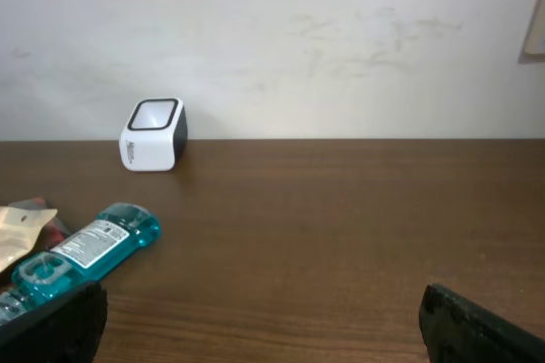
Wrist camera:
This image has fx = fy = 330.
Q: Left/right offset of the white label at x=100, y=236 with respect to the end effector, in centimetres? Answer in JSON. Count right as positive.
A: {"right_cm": -16.9}
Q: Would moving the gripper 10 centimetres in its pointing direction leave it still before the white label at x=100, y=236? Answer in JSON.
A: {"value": true}
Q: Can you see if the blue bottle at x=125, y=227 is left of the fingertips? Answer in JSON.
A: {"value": true}
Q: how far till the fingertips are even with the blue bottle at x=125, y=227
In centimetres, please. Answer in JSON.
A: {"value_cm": 23.0}
